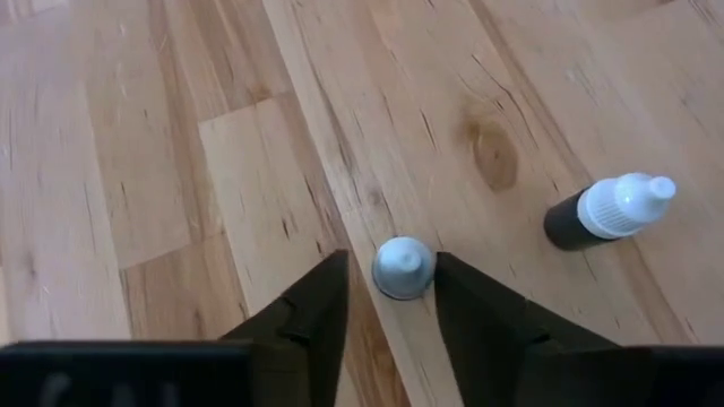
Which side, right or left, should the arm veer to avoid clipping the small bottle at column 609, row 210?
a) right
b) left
b) left
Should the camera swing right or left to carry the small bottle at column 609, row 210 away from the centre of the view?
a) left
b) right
a) left
